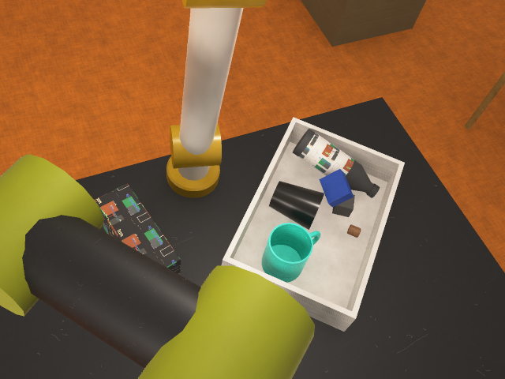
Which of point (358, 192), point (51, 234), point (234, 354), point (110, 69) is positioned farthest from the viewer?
point (110, 69)

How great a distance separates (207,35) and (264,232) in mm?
512

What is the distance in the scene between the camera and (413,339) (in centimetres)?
102.8

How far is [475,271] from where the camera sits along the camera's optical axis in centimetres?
112.5

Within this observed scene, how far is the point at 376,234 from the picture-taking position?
1055 mm

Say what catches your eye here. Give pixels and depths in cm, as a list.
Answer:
- bottle [333, 162]: 113.5 cm
- cup [297, 203]: 106.8 cm

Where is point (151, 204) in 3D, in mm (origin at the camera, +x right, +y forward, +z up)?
(-209, 1106, -30)

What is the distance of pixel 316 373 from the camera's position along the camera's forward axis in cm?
96.9

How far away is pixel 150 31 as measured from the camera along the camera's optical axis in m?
2.342

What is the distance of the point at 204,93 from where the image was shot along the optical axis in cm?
81.4

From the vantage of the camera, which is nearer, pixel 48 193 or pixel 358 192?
pixel 48 193

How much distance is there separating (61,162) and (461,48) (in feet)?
6.194

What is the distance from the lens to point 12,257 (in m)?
0.471

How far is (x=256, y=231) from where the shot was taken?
110.2 cm

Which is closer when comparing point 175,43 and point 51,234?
point 51,234

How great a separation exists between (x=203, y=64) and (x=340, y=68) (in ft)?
5.700

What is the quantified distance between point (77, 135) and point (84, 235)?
162.0 cm

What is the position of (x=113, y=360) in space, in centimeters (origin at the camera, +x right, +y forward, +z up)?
(-24.2, 93.4, -29.7)
